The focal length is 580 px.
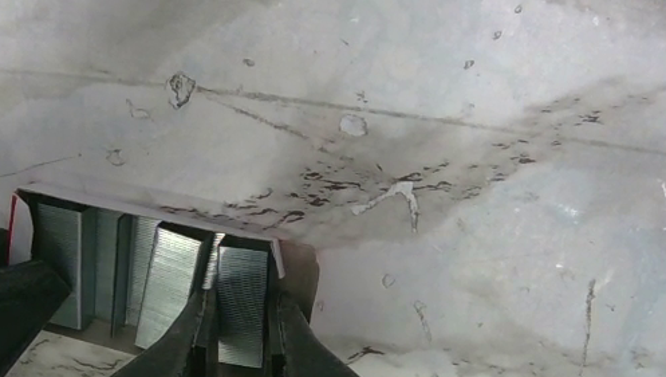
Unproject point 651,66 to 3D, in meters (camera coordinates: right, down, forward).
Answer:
(0.064, -0.024, 0.126)

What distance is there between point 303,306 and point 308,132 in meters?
0.046

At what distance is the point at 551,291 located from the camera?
0.142 m

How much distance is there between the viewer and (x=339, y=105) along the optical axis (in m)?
0.134

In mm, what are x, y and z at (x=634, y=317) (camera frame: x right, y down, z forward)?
(70, 31, 142)

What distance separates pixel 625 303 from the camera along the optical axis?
142mm

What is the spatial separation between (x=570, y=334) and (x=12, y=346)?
137 mm

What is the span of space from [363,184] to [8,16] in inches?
3.71

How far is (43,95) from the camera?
0.459 ft

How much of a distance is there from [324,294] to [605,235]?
6.6 centimetres

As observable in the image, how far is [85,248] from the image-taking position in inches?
5.66

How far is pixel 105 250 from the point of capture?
0.482 ft

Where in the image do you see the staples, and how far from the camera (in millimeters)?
(161, 277), 146 millimeters

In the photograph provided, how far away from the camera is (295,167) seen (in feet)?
0.457

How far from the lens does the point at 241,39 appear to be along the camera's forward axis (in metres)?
0.132
